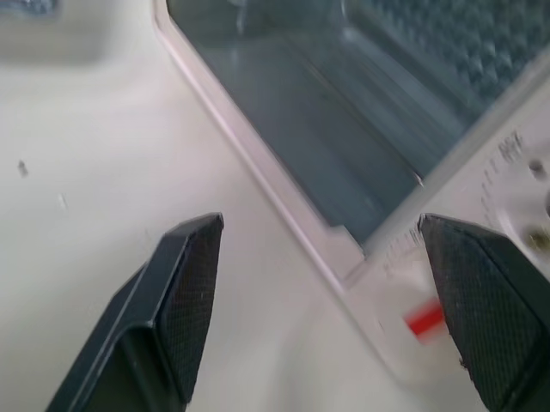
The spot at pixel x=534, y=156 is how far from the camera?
9.2cm
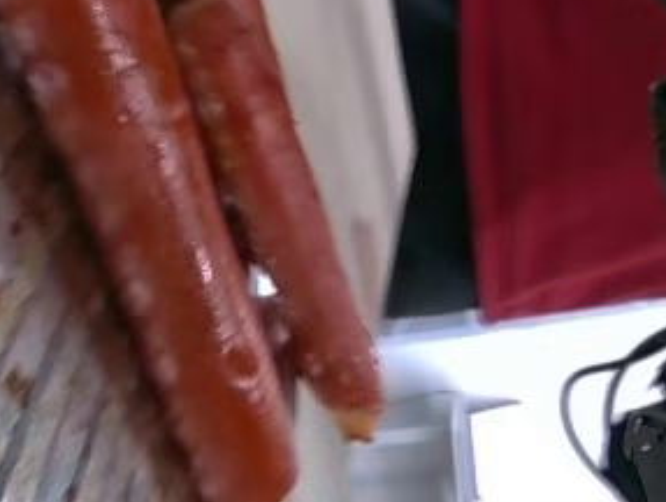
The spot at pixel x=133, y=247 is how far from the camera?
12.4cm
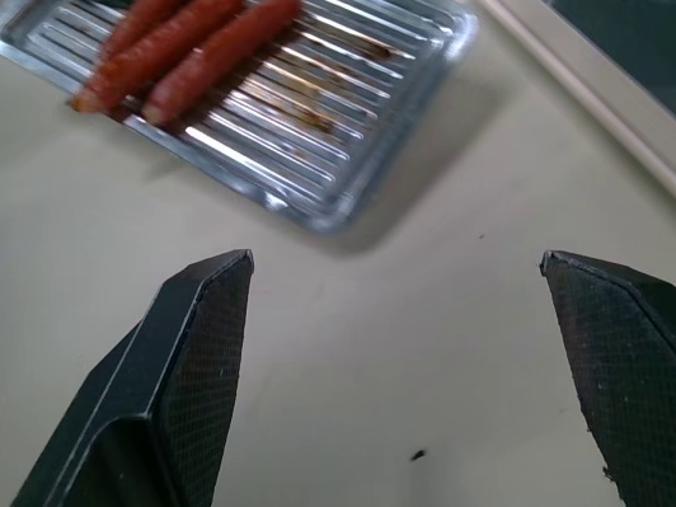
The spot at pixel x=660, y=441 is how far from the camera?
6.7cm
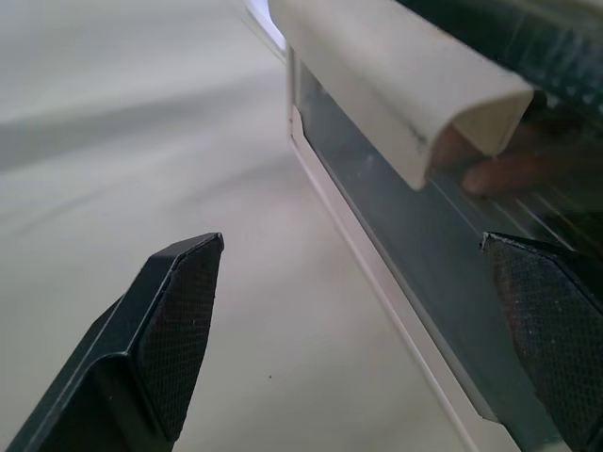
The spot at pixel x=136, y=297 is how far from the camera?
6.7cm
